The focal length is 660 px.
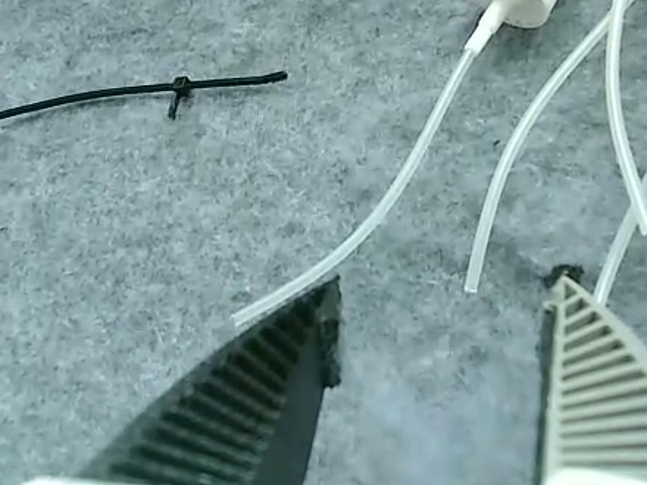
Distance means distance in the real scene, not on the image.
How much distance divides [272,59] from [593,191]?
10.0cm

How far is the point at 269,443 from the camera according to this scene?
0.10 m

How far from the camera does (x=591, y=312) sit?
0.375 ft

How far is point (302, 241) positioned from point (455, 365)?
0.174ft

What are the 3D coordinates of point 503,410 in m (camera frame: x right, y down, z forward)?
(0.043, 0.040, 0.159)

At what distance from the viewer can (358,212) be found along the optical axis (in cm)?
18.1

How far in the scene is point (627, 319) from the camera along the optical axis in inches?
6.07

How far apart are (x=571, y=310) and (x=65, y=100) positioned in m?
0.17

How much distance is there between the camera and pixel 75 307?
0.21 meters

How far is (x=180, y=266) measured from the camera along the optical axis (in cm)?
19.7

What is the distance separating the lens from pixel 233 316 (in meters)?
0.19

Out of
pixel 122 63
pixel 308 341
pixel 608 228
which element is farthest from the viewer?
pixel 122 63

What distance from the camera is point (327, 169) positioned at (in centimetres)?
18.7

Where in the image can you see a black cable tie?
(181,85)

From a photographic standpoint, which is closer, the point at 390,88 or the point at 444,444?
the point at 444,444

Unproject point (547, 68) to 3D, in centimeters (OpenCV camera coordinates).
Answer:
(5.9, -4.6, 17.1)

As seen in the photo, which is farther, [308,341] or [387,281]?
[387,281]

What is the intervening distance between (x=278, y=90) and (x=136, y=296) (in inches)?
2.90
